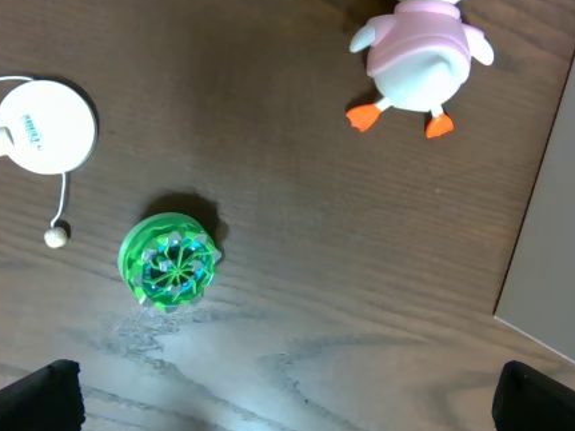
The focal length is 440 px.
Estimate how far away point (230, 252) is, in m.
0.266
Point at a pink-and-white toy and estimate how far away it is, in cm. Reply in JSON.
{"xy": [422, 43], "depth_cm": 21.5}
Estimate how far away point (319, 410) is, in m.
0.288
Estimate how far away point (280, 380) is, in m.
0.282
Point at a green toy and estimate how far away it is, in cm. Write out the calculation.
Position in the image: (170, 255)
Endpoints: (140, 223), (198, 300)
Span in the image = √((198 - 140)² + (300 - 223)²) = 96 px
Actual span ≈ 5.3 cm
Distance from the camera = focal length · actual span / span in the image = 440 · 5.3 / 96 = 24.3 cm
